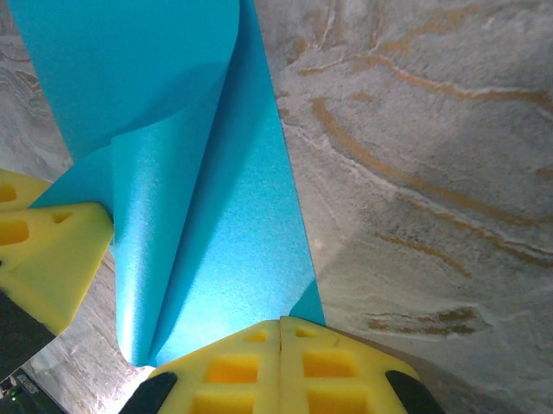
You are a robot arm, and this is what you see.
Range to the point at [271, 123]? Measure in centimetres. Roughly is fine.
The depth of the point at [271, 123] is 8 centimetres.
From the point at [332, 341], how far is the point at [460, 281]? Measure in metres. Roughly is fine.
The 3D distance between the point at [332, 341] and the point at [460, 281] comes to 0.03 metres.
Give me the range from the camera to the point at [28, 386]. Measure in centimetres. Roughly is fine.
The depth of the point at [28, 386] is 35 centimetres.
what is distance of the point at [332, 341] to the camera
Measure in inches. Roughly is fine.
The range from the camera to the point at [332, 341] is 3 inches.
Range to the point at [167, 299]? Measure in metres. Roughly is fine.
The point at [167, 299] sits 0.12 metres from the camera.
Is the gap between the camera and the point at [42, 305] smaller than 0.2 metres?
yes
